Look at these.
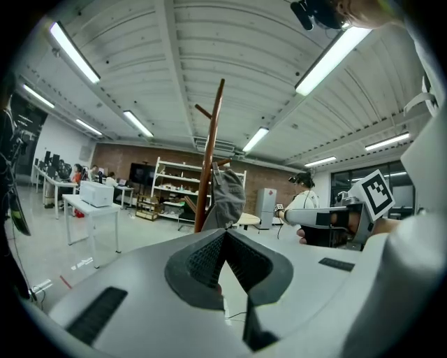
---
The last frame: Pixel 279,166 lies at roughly 4.0 m from the camera.
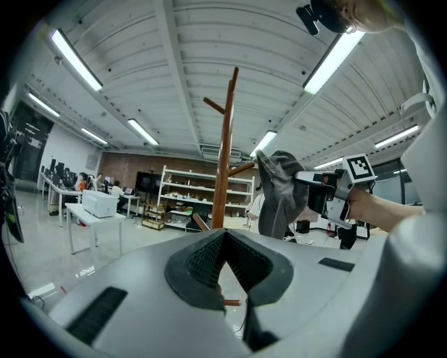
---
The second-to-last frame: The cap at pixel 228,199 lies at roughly 0.3 m from the camera.
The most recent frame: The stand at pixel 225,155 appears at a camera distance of 0.3 m.
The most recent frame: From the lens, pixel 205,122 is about 2.2 m away.
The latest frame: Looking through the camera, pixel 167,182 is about 3.1 m away.
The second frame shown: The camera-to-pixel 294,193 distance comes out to 0.2 m.
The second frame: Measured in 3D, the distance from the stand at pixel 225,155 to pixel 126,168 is 5.2 m.
